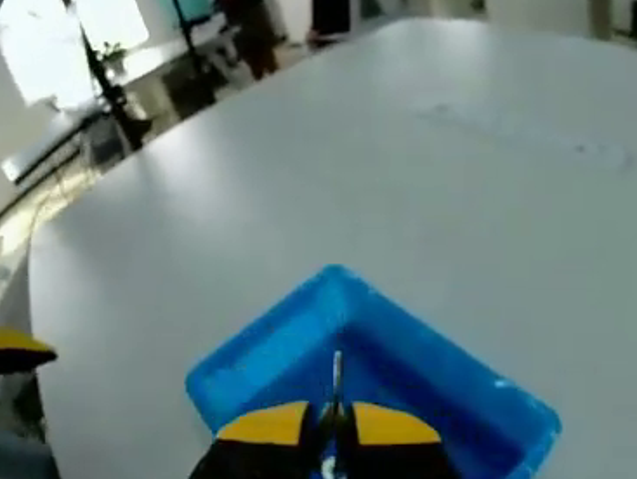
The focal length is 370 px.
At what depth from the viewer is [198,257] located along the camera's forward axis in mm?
365

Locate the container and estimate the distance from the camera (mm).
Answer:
(453, 405), 190 mm

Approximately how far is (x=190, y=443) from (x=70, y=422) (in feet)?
0.447

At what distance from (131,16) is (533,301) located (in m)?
4.333

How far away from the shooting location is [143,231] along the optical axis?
0.433 meters

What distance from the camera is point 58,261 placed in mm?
448

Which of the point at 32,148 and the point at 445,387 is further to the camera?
the point at 32,148

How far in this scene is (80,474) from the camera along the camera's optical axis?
0.204 m

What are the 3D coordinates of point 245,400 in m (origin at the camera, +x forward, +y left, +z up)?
(0.227, 0.049, -0.108)

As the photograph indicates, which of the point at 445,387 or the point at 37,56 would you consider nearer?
the point at 445,387

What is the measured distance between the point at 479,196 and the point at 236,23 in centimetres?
228.4

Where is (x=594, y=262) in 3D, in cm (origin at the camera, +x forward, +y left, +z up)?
(23.2, -21.9, -2.1)

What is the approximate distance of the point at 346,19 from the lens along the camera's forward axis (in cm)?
149.3

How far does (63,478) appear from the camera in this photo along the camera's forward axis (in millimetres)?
201

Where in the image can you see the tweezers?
(335, 389)

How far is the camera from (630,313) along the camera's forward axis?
191mm

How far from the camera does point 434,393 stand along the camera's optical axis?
20.0cm

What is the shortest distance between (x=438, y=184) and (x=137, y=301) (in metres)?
0.325

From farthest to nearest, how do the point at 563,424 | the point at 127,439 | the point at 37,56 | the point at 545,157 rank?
the point at 37,56, the point at 545,157, the point at 127,439, the point at 563,424
